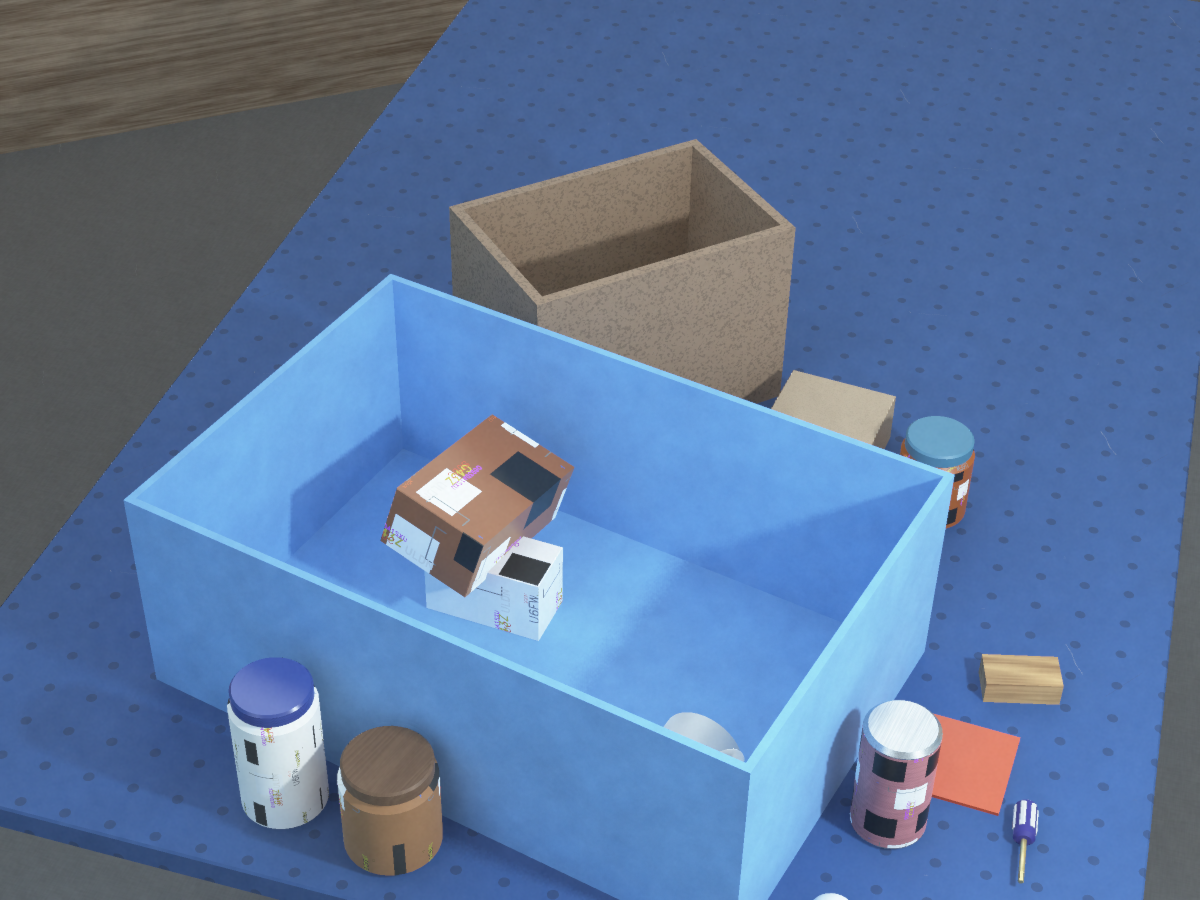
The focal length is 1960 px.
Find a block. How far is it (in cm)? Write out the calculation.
Location: (1020, 679)
Endpoints: (979, 677), (1061, 680)
Apparent span = √((1061 − 979)² + (680 − 677)²) = 82 px
Actual span ≈ 7.5 cm
Distance = focal length × actual span / apparent span = 1960 × 7.5 / 82 = 179.3 cm
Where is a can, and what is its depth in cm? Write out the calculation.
Location: (895, 773)
Endpoints: (856, 768), (933, 780)
Apparent span = √((933 − 856)² + (780 − 768)²) = 78 px
Actual span ≈ 6.4 cm
Distance = focal length × actual span / apparent span = 1960 × 6.4 / 78 = 160.8 cm
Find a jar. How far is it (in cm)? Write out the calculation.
Location: (278, 742)
Endpoints: (233, 749), (322, 736)
Apparent span = √((322 − 233)² + (749 − 736)²) = 90 px
Actual span ≈ 7.4 cm
Distance = focal length × actual span / apparent span = 1960 × 7.4 / 90 = 161.2 cm
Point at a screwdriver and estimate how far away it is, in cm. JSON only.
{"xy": [1024, 830], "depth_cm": 167.4}
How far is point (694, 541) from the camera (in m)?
1.931
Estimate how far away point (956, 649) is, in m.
1.867
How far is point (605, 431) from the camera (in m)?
1.909
